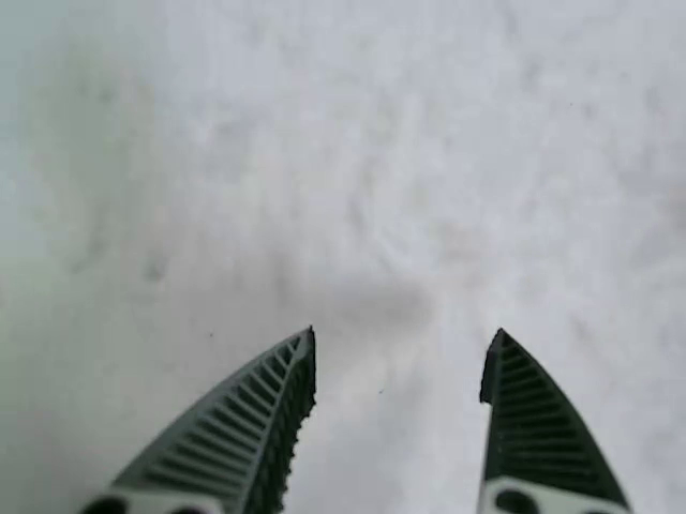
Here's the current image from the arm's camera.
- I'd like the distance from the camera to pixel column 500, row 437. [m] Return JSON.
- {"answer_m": 0.089}
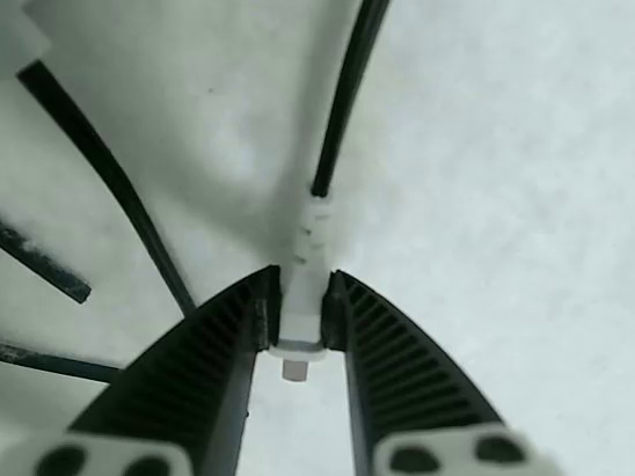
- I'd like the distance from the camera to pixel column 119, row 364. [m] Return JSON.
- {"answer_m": 0.174}
